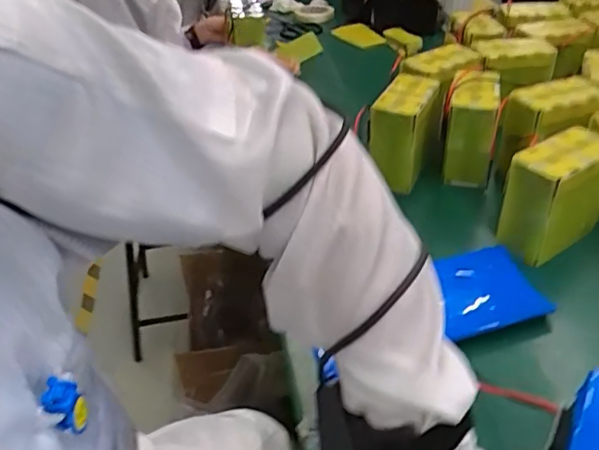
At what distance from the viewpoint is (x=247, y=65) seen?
327 mm

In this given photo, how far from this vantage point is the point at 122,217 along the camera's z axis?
26.0cm

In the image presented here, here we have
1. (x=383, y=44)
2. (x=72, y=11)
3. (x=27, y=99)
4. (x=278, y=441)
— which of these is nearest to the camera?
(x=27, y=99)

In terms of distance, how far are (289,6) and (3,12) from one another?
55.44 inches

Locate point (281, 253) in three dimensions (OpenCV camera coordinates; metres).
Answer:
(-0.011, 0.017, 0.333)

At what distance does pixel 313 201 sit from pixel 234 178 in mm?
64

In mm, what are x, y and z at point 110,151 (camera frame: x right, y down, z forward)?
(-86, -34, 255)

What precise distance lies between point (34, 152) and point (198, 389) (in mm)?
963

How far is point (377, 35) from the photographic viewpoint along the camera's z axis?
138.1 centimetres

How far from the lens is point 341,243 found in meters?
0.326

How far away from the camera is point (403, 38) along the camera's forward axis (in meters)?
1.364

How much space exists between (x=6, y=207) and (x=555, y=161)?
2.048 ft

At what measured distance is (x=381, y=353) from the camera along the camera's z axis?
0.333 m

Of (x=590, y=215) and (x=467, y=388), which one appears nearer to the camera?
(x=467, y=388)

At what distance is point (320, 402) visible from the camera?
37.9 cm

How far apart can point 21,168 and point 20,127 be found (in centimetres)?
1.7

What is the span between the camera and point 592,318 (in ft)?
2.366

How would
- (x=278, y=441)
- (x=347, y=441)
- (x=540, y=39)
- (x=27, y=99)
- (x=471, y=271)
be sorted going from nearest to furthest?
(x=27, y=99) < (x=347, y=441) < (x=278, y=441) < (x=471, y=271) < (x=540, y=39)

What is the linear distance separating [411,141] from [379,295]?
1.818 ft

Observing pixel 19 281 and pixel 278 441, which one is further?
pixel 278 441

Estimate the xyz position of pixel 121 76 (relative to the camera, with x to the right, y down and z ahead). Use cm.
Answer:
(-8.4, -7.0, 26.3)

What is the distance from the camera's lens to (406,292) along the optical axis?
13.15 inches

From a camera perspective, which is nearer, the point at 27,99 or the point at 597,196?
the point at 27,99
